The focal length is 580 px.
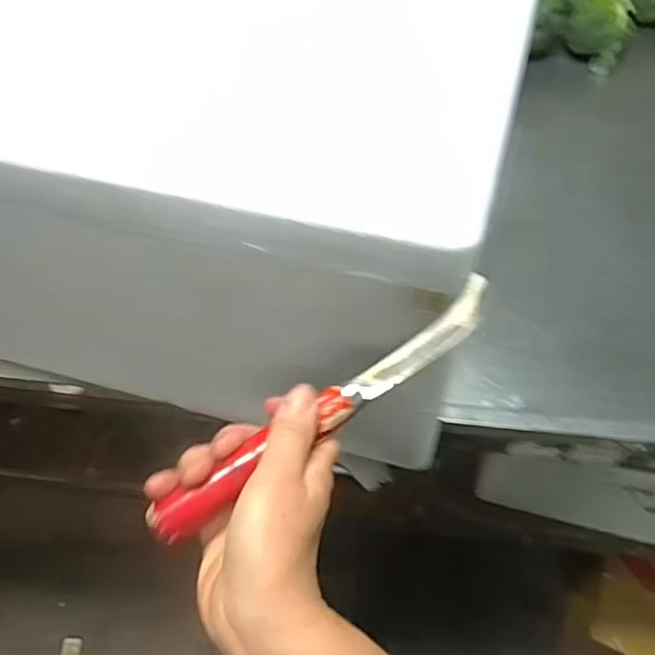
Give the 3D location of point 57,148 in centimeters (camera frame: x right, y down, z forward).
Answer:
(-30.8, -20.5, 67.6)

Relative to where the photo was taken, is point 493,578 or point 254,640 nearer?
point 254,640

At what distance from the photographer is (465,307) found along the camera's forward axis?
0.35 metres

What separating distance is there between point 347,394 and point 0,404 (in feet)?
3.36

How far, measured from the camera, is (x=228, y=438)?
0.30 metres

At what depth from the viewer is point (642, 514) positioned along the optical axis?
2.561 feet

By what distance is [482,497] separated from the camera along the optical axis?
90.4 centimetres

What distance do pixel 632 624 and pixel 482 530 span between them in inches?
16.10

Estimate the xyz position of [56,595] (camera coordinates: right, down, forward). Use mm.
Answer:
(-592, 586, 1267)

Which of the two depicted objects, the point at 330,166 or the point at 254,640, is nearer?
the point at 254,640

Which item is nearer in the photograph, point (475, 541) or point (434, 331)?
point (434, 331)

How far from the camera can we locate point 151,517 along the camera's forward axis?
0.932 feet

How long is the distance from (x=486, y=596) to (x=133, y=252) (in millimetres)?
1016

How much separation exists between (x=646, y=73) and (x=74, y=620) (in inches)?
61.22

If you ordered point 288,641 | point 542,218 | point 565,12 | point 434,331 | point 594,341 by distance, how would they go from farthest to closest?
1. point 565,12
2. point 542,218
3. point 594,341
4. point 434,331
5. point 288,641

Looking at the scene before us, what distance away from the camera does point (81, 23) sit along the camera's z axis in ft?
2.24

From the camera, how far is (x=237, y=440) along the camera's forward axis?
11.91 inches

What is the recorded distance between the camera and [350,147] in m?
0.76

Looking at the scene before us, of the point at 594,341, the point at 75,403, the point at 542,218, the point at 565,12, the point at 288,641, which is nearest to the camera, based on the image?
the point at 288,641

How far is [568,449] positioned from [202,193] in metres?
0.54

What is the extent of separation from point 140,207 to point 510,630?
1.11 meters

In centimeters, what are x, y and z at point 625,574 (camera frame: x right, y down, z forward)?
(56.1, 46.5, 106.3)

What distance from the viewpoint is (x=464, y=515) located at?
3.088 feet
